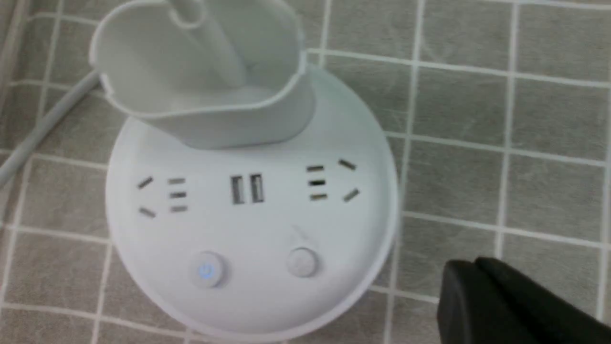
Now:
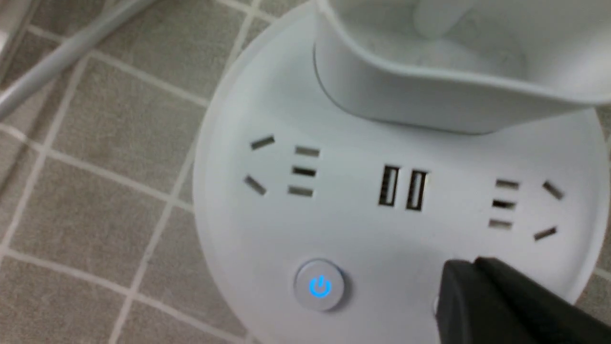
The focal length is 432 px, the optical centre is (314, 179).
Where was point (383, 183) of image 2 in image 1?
[233, 189]
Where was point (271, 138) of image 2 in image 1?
[150, 178]
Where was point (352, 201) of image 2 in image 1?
[214, 207]
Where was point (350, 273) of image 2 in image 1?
[225, 255]
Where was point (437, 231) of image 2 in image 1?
[277, 211]
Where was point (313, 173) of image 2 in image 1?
[184, 194]
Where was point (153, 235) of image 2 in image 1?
[102, 270]
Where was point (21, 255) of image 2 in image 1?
[14, 305]
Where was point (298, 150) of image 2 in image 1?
[170, 181]
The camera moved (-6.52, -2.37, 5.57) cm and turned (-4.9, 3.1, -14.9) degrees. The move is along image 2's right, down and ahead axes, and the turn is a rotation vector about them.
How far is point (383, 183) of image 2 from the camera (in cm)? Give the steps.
Same point in image 1: (233, 189)
Lens distortion: small
With the camera's turn undone = (233, 189) rotated by (4.9, -3.1, 14.9) degrees = (213, 128)
Disparity in x = 213 - 383 = -170 px
Pixels from centre = 213 - 314 = -101 px
Depth = (focal length · move right - pixels from centre · move ahead) / disparity = (432 · (-6.52) - (-101) · 5.57) / (-170) = (-2816.64 - (-562.57)) / (-170) = -2254.07 / (-170) = 13.3 cm
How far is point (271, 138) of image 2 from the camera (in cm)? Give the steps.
Same point in image 1: (150, 178)
Lens distortion: small
With the camera's turn undone = (150, 178) rotated by (4.9, -3.1, 14.9) degrees = (132, 94)
Disparity in x = 132 - 271 = -139 px
Pixels from centre = 132 - 314 = -182 px
Depth = (focal length · move right - pixels from centre · move ahead) / disparity = (432 · (-6.52) - (-182) · 5.57) / (-139) = (-2816.64 - (-1013.74)) / (-139) = -1802.9 / (-139) = 13.0 cm
